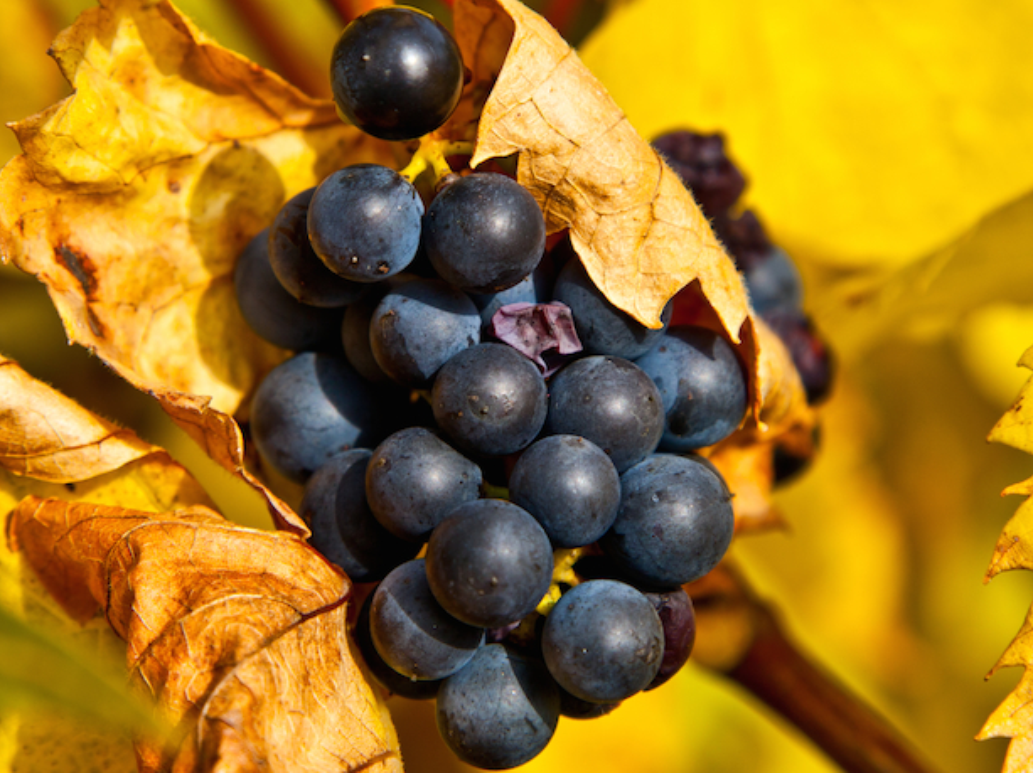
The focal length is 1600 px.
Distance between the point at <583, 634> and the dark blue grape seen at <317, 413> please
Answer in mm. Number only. 36
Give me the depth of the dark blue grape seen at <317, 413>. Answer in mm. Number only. 158
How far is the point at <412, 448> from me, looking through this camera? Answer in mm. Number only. 148
